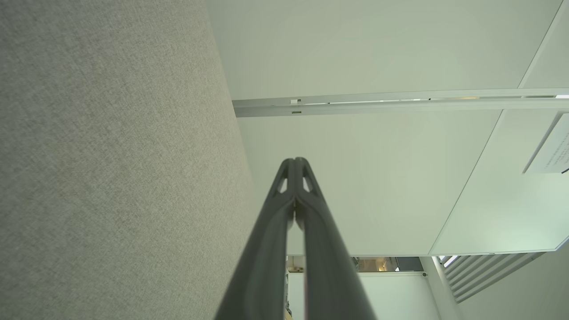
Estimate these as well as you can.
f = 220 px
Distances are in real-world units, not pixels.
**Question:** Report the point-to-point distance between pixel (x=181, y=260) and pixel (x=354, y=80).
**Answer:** 25.3 in

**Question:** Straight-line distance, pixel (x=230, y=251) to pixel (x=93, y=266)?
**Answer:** 10.4 in

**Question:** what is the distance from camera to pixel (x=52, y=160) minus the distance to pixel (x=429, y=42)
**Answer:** -17.9 in

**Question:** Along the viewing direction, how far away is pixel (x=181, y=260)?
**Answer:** 9.7 in

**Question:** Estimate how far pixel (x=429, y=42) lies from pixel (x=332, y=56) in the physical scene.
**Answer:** 10.2 in

